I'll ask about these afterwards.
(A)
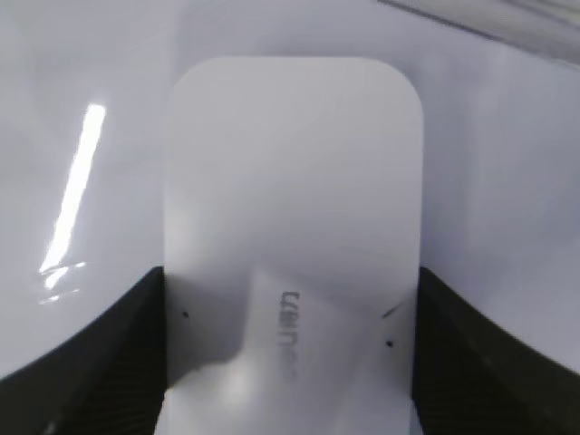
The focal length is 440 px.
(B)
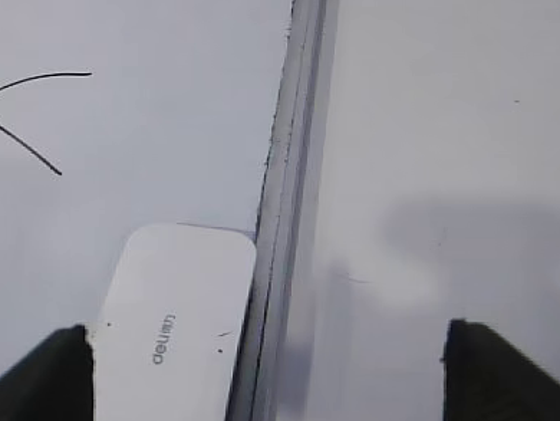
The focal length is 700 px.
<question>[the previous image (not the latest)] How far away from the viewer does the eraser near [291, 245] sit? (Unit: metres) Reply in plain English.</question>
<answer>The range from the camera to the eraser near [291, 245] is 0.104m.</answer>
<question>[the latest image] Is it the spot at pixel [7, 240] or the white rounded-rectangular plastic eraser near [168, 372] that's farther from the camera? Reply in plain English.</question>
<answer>Between the spot at pixel [7, 240] and the white rounded-rectangular plastic eraser near [168, 372], the more distant from the lens is the spot at pixel [7, 240].</answer>
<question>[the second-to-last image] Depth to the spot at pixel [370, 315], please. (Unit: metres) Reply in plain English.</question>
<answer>Along the camera's viewing axis, the spot at pixel [370, 315] is 0.104m out.</answer>
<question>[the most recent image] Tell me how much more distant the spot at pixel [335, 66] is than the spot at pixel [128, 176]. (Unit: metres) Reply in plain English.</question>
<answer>The front-to-back separation from the spot at pixel [128, 176] back to the spot at pixel [335, 66] is 0.067m.</answer>
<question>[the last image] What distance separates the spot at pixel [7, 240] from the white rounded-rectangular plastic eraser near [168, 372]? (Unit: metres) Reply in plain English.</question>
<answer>The straight-line distance between the spot at pixel [7, 240] and the white rounded-rectangular plastic eraser near [168, 372] is 0.139m.</answer>
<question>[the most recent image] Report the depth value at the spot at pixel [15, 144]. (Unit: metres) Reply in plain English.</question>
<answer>The camera is separated from the spot at pixel [15, 144] by 0.417m.</answer>
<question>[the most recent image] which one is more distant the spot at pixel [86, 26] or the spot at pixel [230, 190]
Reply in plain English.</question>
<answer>Between the spot at pixel [86, 26] and the spot at pixel [230, 190], the greater distance from the camera belongs to the spot at pixel [86, 26].</answer>
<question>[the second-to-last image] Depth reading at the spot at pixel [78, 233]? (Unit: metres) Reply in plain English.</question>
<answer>In camera coordinates, the spot at pixel [78, 233] has a depth of 0.149m.</answer>
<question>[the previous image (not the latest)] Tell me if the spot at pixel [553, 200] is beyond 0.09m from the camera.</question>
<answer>Yep</answer>
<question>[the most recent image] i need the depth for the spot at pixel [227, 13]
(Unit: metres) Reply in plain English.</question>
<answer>The spot at pixel [227, 13] is at a depth of 0.497m.</answer>
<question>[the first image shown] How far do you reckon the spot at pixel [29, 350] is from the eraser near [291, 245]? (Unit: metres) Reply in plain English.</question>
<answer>The straight-line distance between the spot at pixel [29, 350] and the eraser near [291, 245] is 0.117m.</answer>
